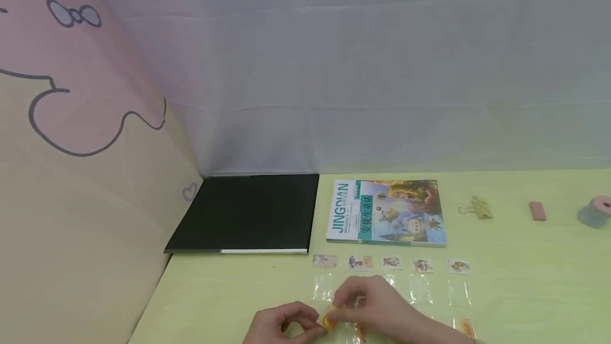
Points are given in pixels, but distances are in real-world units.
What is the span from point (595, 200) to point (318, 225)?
521 mm

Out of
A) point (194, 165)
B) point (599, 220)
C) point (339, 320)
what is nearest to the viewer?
point (339, 320)

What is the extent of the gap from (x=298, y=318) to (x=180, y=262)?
311 mm

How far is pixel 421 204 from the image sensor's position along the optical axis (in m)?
0.582

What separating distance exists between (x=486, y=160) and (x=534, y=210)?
14.0cm

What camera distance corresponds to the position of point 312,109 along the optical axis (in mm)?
568

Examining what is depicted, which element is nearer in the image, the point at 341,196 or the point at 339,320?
the point at 339,320

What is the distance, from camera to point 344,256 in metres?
0.557

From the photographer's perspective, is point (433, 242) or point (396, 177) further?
point (396, 177)

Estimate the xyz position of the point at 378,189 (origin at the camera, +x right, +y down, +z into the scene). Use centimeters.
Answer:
(16.6, 4.4, 63.5)

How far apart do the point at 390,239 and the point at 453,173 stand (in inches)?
8.89

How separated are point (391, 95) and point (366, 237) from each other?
305 mm

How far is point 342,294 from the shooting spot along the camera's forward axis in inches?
17.46

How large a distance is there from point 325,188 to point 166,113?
40.7 cm

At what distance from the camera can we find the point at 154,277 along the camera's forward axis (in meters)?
0.599

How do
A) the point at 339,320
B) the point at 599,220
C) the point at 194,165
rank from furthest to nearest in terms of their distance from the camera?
1. the point at 194,165
2. the point at 599,220
3. the point at 339,320

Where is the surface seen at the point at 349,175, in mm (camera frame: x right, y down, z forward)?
(107, 8, 685)

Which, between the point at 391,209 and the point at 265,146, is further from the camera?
the point at 265,146

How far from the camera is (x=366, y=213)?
59.7 centimetres

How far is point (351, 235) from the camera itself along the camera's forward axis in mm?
572

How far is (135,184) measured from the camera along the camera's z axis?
56.9 cm

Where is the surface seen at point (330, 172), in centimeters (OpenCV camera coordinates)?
(6.2, 0.2, 69.9)

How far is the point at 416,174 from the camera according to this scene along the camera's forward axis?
0.629m
